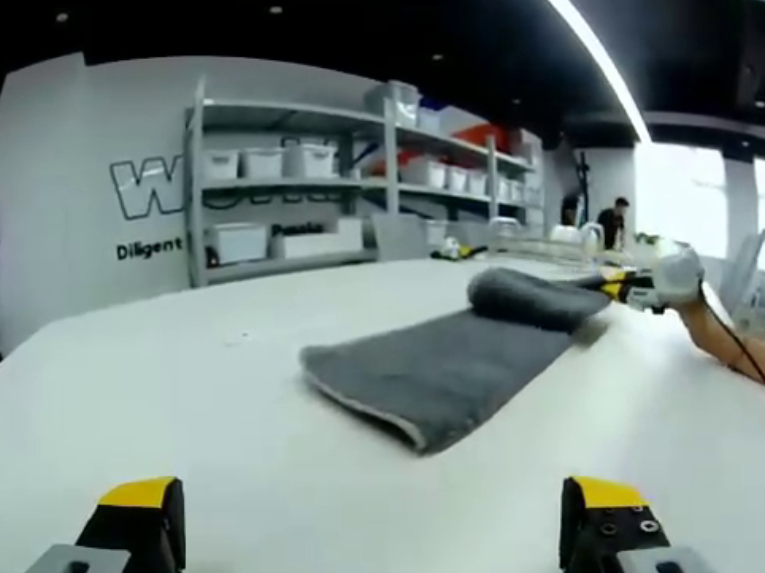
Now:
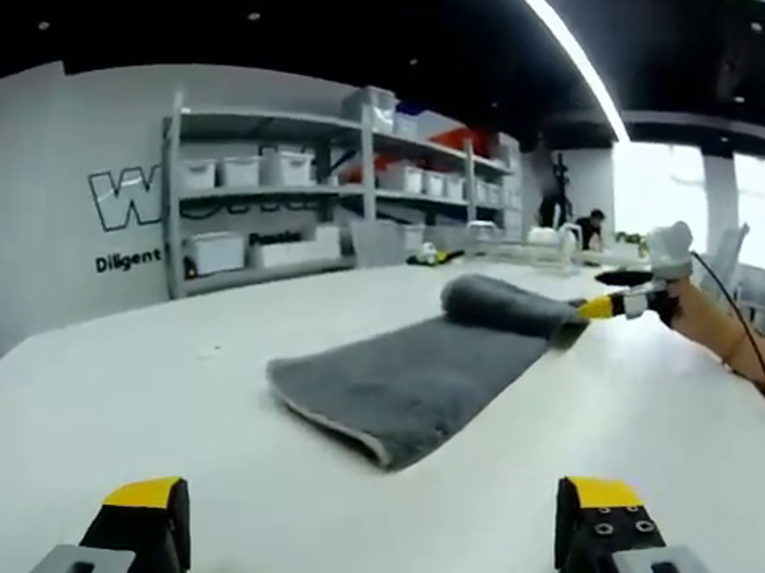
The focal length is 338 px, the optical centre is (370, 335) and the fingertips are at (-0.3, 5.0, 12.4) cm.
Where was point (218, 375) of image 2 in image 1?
[246, 362]
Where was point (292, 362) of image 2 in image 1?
[325, 350]
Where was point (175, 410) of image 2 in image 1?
[204, 395]
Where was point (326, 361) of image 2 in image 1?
[357, 349]
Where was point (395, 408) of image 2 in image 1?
[428, 396]
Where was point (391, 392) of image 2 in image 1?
[422, 381]
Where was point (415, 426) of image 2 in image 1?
[448, 413]
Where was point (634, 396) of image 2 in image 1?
[653, 394]
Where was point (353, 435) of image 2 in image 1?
[388, 420]
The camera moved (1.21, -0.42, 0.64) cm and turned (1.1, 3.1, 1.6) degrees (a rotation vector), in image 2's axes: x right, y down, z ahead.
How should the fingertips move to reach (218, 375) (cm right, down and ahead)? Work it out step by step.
In image 1: (246, 362)
Lens distortion: small
With the camera's turn undone = (246, 362) rotated by (-1.1, -3.1, -1.6) degrees = (225, 373)
Shift in x = 225 - 218 = 7 px, too small to triangulate
Depth by eye ≈ 33.2 cm
Right of the camera ≈ -16.2 cm
Down from the camera ≈ 4.2 cm
Offset = (right, down, depth) - fingertips = (-16.2, 4.2, 33.2) - (-0.3, 5.0, 12.4) = (-15.9, -0.8, 20.8) cm
Is that point where the fingertips would close? no
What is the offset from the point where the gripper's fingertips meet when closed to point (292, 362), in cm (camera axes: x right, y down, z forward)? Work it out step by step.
In image 1: (325, 350)
Lens distortion: small
With the camera's turn undone = (325, 350) rotated by (-1.1, -3.1, -1.6) degrees = (307, 358)
Shift in x = 307 - 292 = 15 px
Pixels from centre = 307 - 370 = -63 px
Depth = (focal length * move right - pixels from centre * move ahead) / shift = (338 * 1.21 - (-63) * 0.64) / 15 = (408.98 - (-40.32)) / 15 = 449.3 / 15 = 30.0 cm
Right of the camera ≈ -7.0 cm
Down from the camera ≈ 2.5 cm
Offset = (right, down, depth) - fingertips = (-7.0, 2.5, 30.0) - (-0.3, 5.0, 12.4) = (-6.7, -2.5, 17.6) cm
Is that point where the fingertips would close? no
